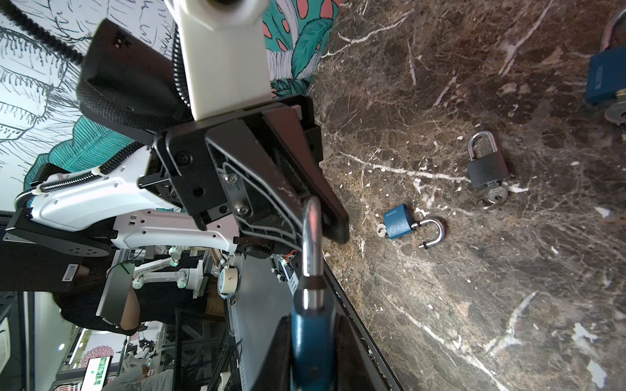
**Where along the depth axis is the blue padlock near (311, 339), counting from the camera in meters? Digits only.**
0.067

**How far is the point at (445, 68) from where the picture was taken in meters? Digits only.**
0.297

**Quick one: depth of the shackle near (311, 236) in meters? Digits only.**
0.073

**Calculate the distance from the blue padlock near (311, 339) to the shackle near (311, 236). Use meters. Digits only.**
0.029

**What is the depth value of the point at (117, 33) in meters? Digits only.**
0.148

